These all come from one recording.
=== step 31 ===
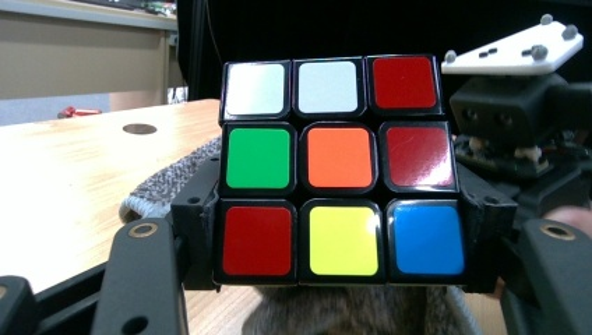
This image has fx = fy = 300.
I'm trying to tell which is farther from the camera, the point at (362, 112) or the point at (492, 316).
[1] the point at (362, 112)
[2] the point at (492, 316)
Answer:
[2]
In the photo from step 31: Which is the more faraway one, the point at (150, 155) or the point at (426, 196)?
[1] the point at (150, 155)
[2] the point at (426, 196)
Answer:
[1]
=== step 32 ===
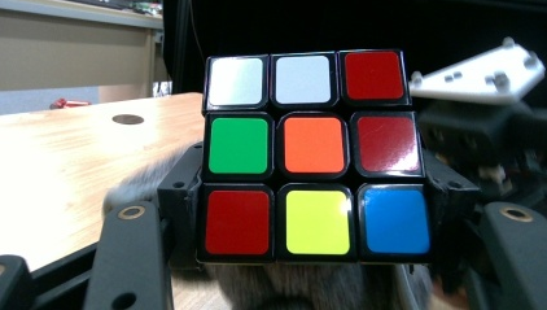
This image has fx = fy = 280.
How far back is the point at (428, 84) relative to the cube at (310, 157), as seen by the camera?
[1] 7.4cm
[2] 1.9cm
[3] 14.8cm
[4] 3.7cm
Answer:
[1]
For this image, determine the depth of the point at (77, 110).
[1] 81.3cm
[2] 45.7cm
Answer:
[2]
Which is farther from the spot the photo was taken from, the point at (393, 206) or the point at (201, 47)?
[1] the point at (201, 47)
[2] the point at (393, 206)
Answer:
[1]
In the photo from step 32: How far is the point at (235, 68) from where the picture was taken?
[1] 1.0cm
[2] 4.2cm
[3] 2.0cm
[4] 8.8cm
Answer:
[4]
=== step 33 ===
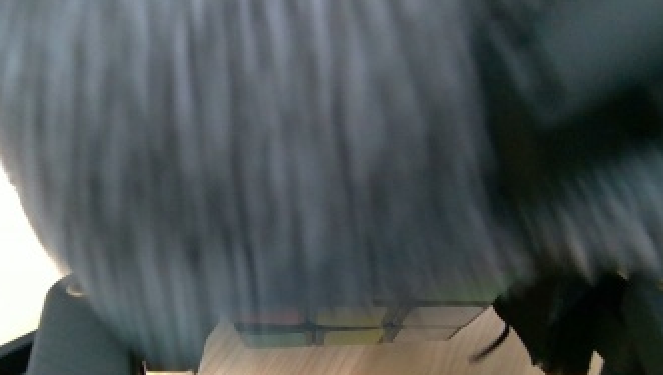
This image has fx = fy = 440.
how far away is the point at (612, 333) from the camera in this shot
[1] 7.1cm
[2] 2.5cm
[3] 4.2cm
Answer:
[1]
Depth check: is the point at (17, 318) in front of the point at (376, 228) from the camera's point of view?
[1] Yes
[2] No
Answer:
[2]
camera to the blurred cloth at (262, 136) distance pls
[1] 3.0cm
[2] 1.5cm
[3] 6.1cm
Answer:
[3]
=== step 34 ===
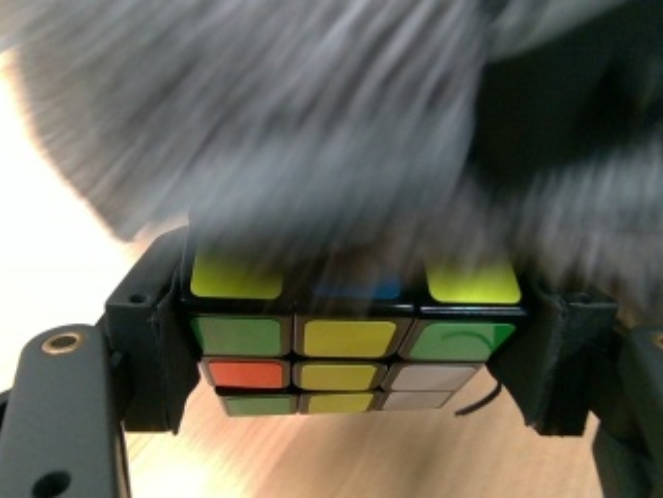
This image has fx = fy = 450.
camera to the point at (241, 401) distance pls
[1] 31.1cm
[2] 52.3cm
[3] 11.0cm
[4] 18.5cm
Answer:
[3]
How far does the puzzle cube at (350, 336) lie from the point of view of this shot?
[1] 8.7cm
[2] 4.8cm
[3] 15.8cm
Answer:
[1]
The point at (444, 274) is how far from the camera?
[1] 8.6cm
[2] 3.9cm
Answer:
[1]
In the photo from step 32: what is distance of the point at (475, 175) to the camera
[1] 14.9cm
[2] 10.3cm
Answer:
[1]
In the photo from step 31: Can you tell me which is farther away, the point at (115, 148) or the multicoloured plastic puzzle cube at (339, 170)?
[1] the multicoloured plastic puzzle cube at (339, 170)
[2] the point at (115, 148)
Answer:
[2]
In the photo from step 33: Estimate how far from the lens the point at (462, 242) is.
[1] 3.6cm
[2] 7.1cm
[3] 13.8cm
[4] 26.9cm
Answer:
[2]
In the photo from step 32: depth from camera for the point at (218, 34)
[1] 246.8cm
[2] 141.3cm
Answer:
[2]
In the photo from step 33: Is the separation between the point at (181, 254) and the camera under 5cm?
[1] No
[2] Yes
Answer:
[1]
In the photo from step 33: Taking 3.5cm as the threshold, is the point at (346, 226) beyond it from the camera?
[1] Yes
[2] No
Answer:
[1]
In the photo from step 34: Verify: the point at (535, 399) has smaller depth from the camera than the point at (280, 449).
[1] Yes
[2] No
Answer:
[1]
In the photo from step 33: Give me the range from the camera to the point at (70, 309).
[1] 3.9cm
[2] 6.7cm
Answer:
[2]
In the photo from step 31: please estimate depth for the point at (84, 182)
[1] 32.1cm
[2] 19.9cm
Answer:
[1]
